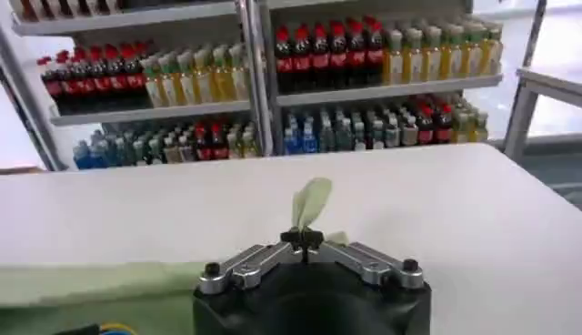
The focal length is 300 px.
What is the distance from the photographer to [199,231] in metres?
0.399

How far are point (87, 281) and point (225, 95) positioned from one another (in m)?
1.020

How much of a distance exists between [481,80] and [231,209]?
46.32 inches

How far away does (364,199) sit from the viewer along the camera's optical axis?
43.0 centimetres

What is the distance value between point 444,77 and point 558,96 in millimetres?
388

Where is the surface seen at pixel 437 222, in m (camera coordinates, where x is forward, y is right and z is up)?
(0.371, 0.177, -0.061)

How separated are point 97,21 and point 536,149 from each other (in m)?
2.522

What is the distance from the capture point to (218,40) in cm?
142.2

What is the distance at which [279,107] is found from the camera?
4.077 feet

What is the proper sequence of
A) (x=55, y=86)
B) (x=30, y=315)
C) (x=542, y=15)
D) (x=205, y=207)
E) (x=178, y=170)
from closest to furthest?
(x=30, y=315)
(x=205, y=207)
(x=178, y=170)
(x=542, y=15)
(x=55, y=86)

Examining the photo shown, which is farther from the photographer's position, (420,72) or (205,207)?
(420,72)

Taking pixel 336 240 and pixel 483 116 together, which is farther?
pixel 483 116

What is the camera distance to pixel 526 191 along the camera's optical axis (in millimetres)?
410

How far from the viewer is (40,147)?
2009 millimetres

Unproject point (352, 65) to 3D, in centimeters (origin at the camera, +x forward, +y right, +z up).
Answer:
(118.7, 22.8, 42.3)

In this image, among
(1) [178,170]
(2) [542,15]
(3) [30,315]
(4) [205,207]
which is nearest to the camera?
(3) [30,315]

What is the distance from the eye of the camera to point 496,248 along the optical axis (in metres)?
0.325

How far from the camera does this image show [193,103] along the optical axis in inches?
49.66

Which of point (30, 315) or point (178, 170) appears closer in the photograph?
point (30, 315)

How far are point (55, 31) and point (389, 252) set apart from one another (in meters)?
1.459

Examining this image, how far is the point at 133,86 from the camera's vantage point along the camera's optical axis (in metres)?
1.234

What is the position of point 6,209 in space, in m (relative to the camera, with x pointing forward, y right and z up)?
(0.497, -0.480, -0.061)

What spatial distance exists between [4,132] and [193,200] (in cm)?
238.6
